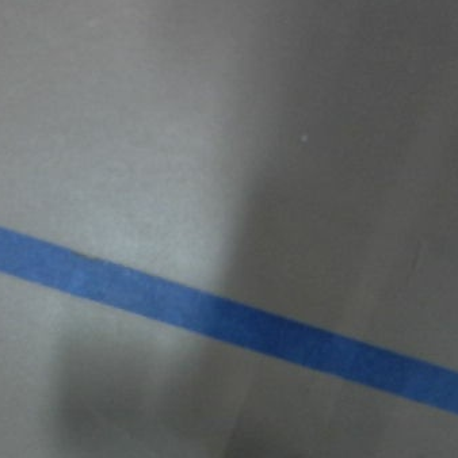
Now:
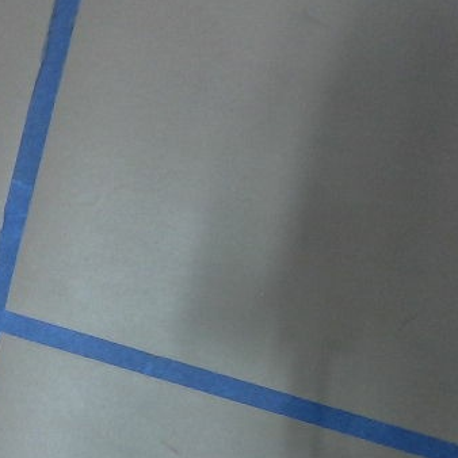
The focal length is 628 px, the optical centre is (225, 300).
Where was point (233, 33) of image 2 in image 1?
out of view
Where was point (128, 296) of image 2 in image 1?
[32, 134]
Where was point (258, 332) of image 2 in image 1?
[292, 216]
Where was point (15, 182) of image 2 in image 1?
out of view
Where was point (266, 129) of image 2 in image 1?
out of view
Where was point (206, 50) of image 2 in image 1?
out of view
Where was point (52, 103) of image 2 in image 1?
out of view
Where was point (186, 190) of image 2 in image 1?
out of view
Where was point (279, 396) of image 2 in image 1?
[326, 338]
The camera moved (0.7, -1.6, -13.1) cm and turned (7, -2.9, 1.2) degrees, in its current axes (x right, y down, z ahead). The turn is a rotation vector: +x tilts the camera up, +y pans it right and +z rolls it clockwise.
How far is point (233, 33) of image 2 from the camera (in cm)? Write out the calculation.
Same point in image 1: out of view, so can't triangulate
Estimated depth ~ 25.1 cm
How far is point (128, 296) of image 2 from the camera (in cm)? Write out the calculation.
Same point in image 1: (32, 134)
Lens distortion: small
With the camera's turn undone = (32, 134) rotated by (-7, 2.9, -1.2) degrees = (68, 219)
Shift in y = 219 - 296 = -77 px
Pixels from centre = 219 - 300 = -81 px
Depth = (focal length * move down - pixels from centre * move ahead) / shift = (628 * (-1.6) - (-81) * (-13.1)) / (-77) = (-1004.8 - 1061.1) / (-77) = -2065.9 / (-77) = 26.8 cm
